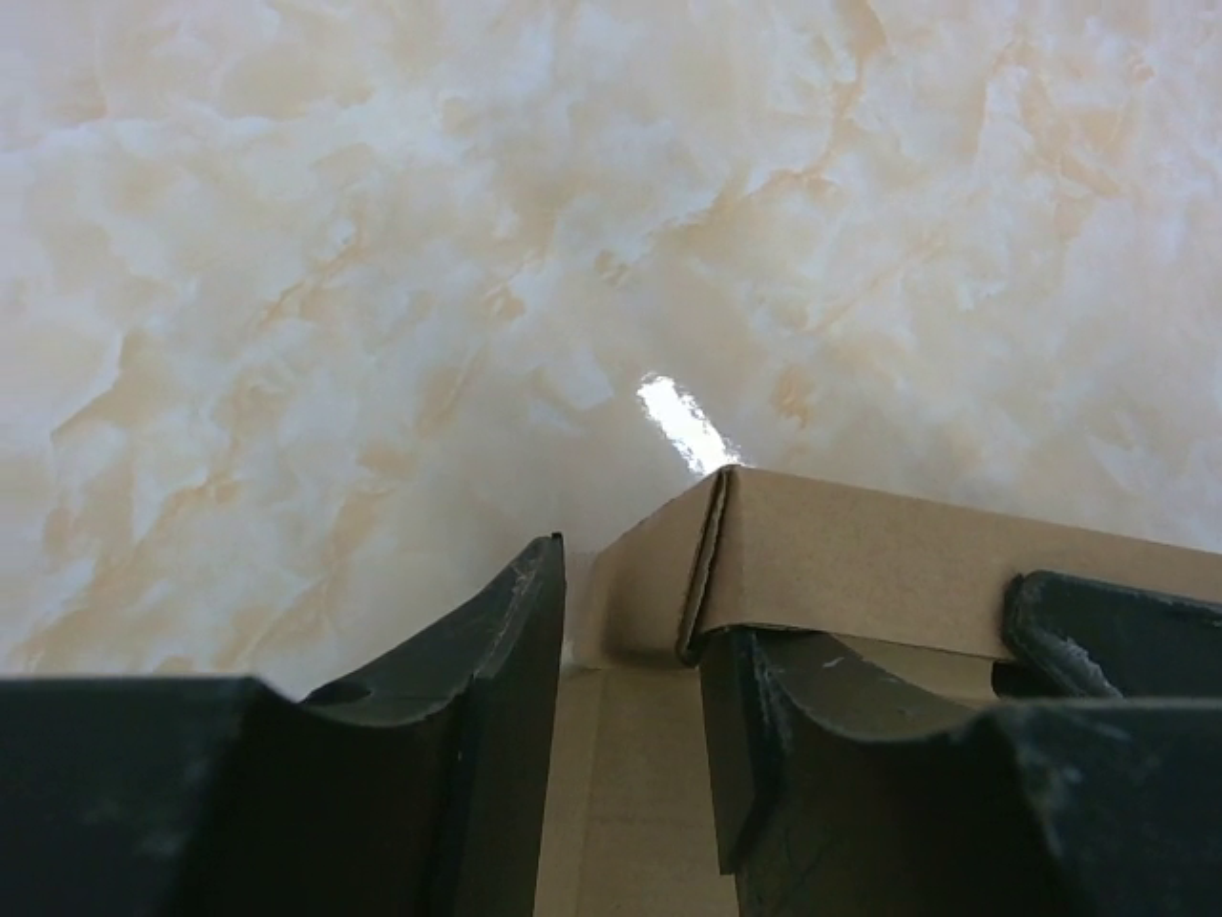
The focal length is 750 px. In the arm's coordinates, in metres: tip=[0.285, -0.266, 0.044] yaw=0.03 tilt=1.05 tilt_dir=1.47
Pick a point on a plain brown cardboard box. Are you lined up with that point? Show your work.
Plain brown cardboard box: at (902, 574)
Going straight down, the gripper lands at: (625, 555)
Error right in the image ≈ 0.028 m
Error up in the image ≈ -0.004 m
Image right, in the arm's axes = (cos(yaw), sin(yaw)) = (cos(0.03), sin(0.03)) = (1.000, 0.030)
Image up, in the arm's axes = (-sin(yaw), cos(yaw)) = (-0.030, 1.000)
Move = error right × image right + error up × image up = 0.028 × (1.000, 0.030) + (-0.004) × (-0.030, 1.000) = (0.028, -0.003) m
Target = tip + move = (0.285, -0.266) + (0.028, -0.003) = (0.313, -0.269) m
Length of the move = √(0.028² + (-0.003)²) = 0.028 m
Lined up (within 0.02 m)? 0.028 ≥ 0.02, so no
